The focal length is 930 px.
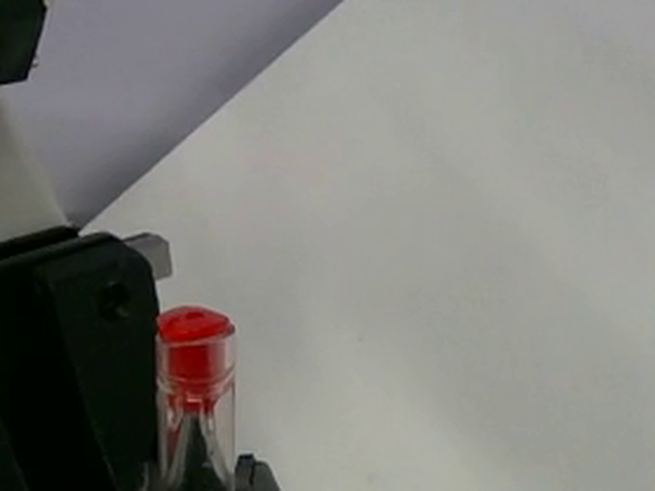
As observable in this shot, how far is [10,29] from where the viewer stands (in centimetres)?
18.6

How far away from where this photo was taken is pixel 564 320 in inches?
17.00

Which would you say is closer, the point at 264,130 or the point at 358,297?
the point at 358,297

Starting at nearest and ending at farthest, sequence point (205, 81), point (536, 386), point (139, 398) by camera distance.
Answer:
1. point (139, 398)
2. point (536, 386)
3. point (205, 81)

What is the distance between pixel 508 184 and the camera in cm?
49.6

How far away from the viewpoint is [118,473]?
0.598ft

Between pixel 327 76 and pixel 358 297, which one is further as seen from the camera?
pixel 327 76

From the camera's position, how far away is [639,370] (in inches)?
15.68

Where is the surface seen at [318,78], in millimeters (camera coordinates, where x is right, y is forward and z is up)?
(-7, 637, 109)

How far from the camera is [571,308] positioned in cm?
43.4

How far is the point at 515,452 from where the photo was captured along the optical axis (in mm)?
406

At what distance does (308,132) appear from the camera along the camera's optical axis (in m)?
0.610

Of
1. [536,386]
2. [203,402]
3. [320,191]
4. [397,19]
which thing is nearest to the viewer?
[203,402]

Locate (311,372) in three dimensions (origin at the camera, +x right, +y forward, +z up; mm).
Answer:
(-9, 496, -68)

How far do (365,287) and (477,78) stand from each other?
140 mm

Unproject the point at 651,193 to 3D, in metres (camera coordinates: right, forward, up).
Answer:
(0.148, 0.446, 0.022)

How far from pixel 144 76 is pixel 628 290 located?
401 millimetres

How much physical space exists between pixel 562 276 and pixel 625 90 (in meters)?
0.107

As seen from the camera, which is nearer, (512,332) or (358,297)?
(512,332)

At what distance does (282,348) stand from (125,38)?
27.7 centimetres

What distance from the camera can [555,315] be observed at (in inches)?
17.16

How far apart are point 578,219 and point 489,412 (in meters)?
0.104

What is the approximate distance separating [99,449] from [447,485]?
26.0 centimetres
